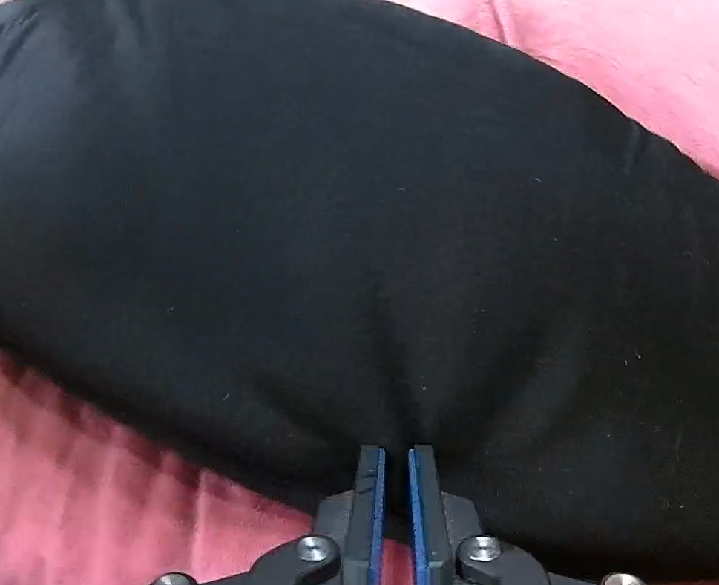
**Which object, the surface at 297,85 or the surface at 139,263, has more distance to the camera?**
The surface at 297,85

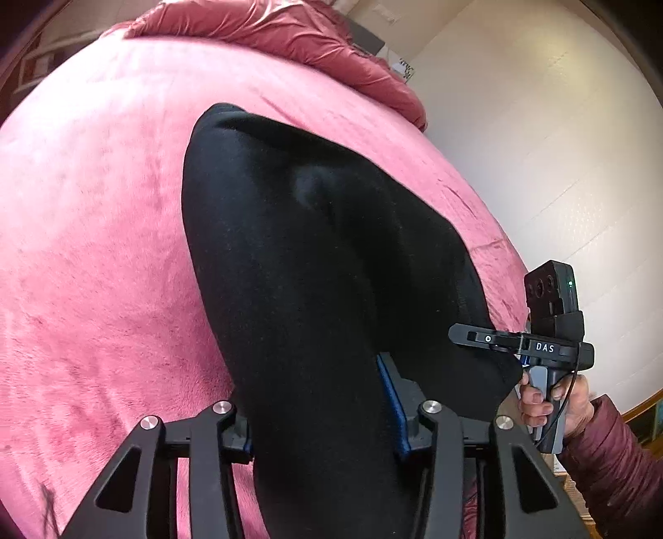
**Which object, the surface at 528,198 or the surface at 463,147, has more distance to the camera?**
The surface at 463,147

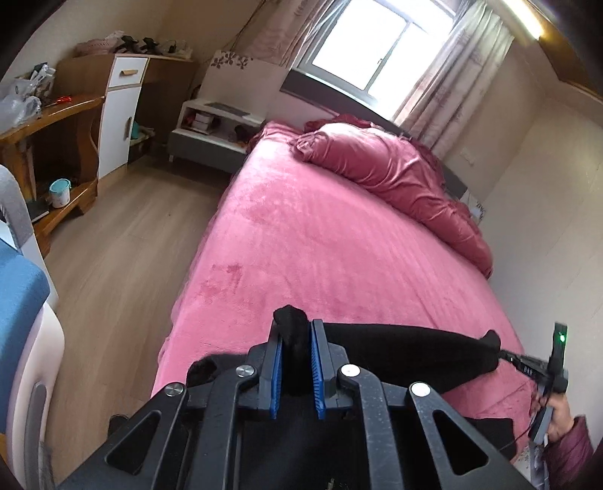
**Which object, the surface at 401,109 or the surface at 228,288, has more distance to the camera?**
The surface at 401,109

